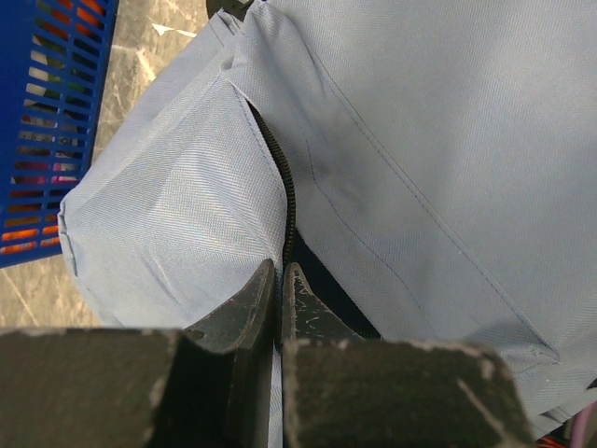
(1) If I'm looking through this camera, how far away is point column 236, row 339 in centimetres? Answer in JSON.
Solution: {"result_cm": 7.4}
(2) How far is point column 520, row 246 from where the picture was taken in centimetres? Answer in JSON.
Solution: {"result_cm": 18.6}
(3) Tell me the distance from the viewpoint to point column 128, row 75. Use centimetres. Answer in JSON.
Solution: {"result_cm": 42.5}
